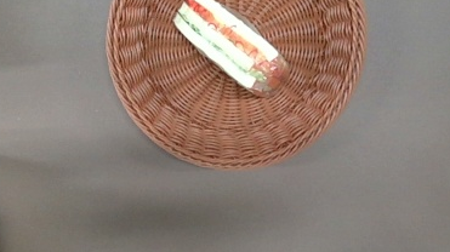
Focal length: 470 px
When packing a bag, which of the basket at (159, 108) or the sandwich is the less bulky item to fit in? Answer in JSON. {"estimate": "the sandwich"}
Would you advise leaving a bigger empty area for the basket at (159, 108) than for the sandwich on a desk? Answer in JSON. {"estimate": "yes"}
